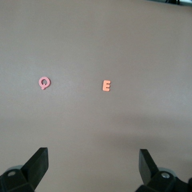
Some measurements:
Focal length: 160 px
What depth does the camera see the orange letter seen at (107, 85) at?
roughly 18.8 inches
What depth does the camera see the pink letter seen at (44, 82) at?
roughly 18.6 inches
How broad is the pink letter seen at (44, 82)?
roughly 1.4 inches
